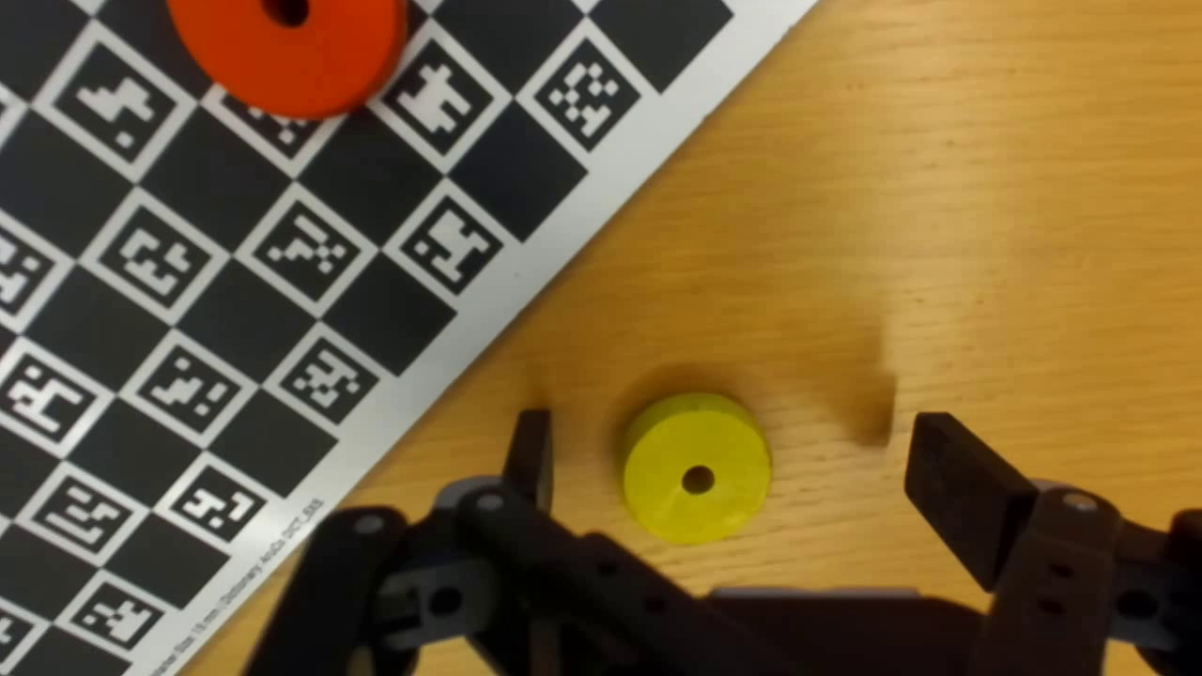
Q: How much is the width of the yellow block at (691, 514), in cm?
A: 3.5
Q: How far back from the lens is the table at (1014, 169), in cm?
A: 15.1
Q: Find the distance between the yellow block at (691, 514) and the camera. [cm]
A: 16.2
